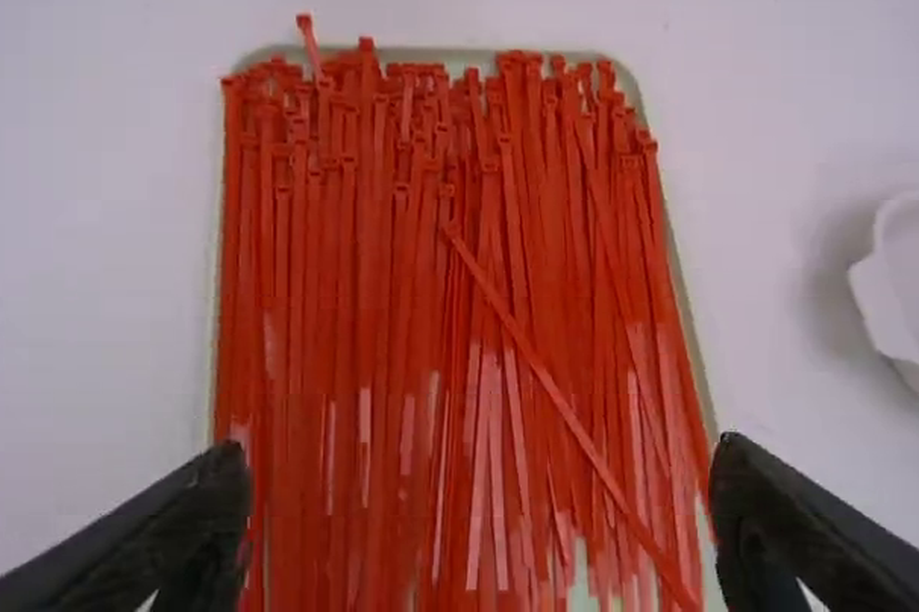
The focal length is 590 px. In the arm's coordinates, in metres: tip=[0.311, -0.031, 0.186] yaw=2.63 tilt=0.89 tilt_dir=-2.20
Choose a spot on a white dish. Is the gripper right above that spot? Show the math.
White dish: pixel (915, 282)
Spot straight below the gripper: (422, 503)
Error right in the image ≈ 0.318 m
Error up in the image ≈ 0.133 m
Image right, in the arm's axes = (cos(yaw), sin(yaw)) = (cos(2.63), sin(2.63)) = (-0.872, 0.490)
Image up, in the arm's axes = (-sin(yaw), cos(yaw)) = (-0.490, -0.872)
Move = error right · image right + error up · image up = 0.318 · (-0.872, 0.490) + 0.133 · (-0.490, -0.872) = (-0.342, 0.040) m
Target = tip + move = (0.311, -0.031) + (-0.342, 0.040) = (-0.031, 0.009) m
Distance to move = √((-0.342)² + 0.040²) = 0.344 m
Lined up (within 0.02 m)? 0.344 ≥ 0.02, so no
